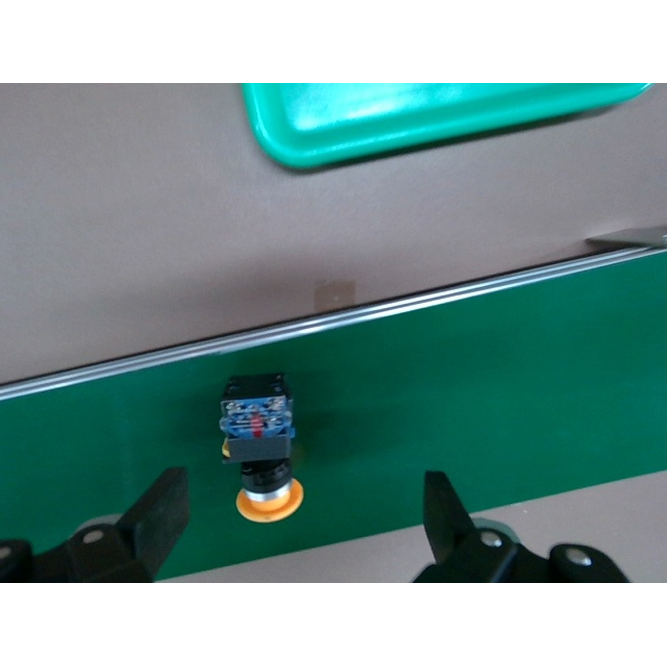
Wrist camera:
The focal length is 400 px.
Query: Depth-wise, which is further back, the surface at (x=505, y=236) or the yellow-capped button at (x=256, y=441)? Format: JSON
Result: {"answer": "surface at (x=505, y=236)"}
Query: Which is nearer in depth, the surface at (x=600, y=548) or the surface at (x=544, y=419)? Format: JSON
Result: {"answer": "surface at (x=544, y=419)"}
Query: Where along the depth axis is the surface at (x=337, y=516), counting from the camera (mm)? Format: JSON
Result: {"answer_mm": 263}
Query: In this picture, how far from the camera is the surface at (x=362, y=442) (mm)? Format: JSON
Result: {"answer_mm": 249}
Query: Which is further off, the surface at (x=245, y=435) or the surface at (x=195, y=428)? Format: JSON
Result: {"answer": "surface at (x=195, y=428)"}
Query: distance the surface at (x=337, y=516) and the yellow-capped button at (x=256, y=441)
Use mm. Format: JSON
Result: {"answer_mm": 107}
